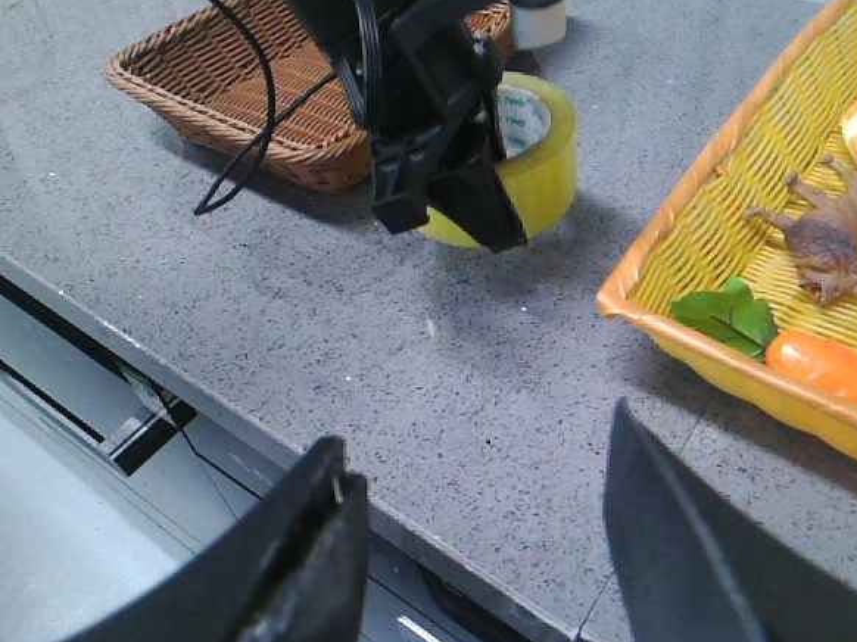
Question: To reach the small brown toy animal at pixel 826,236 in this image, which way should the carrot go vertically?
Answer: Up.

Question: Measured against the carrot, does the tape sit left or right in the frame?
Answer: Left.

Question: Considering the location of the tape at pixel 535,109, what displacement along the camera's left/right, up/down and forward/back would the small brown toy animal at pixel 826,236 need to reach it? Answer in cm. Round it.
Answer: 16 centimeters to the left, then 7 centimeters up, then 1 centimeter forward.

